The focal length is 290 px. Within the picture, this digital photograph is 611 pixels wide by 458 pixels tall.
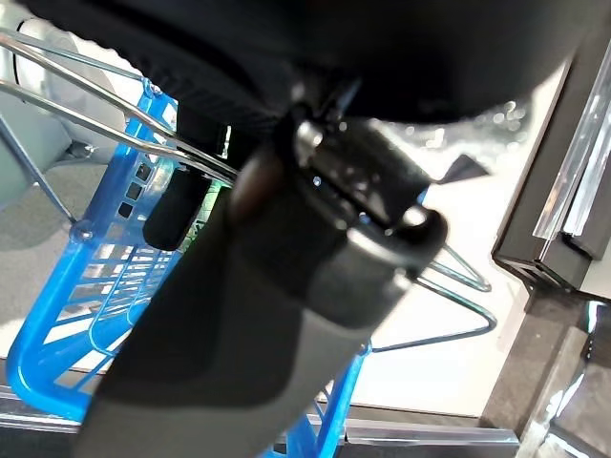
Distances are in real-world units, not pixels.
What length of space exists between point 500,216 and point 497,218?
14 millimetres

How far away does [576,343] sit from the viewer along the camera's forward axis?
1.086 meters

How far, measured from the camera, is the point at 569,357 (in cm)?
108.8

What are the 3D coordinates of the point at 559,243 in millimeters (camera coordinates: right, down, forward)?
(765, -11, 874)

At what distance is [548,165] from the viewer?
0.933m

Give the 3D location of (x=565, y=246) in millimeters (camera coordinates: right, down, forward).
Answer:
(799, -2, 892)

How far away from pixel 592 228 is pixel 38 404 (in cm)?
127.8

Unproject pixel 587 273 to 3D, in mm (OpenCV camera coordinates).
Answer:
(979, 91, 1002)

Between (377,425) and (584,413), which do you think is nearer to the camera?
(377,425)

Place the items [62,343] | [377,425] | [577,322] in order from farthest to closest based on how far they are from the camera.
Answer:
[577,322], [377,425], [62,343]

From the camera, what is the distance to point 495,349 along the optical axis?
114.0 centimetres

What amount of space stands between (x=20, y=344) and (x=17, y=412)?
0.304m

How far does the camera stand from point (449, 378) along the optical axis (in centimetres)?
104.1

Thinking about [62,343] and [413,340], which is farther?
[413,340]

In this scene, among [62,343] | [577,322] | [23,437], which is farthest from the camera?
[577,322]

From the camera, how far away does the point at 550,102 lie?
3.221 ft

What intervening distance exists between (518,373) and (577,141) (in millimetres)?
867

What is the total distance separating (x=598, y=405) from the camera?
1.063 m

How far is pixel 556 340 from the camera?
1.081 m

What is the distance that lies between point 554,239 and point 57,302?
1.116 meters

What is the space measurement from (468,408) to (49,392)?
134.8cm

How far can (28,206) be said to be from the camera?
1.490ft

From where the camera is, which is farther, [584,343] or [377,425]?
[584,343]
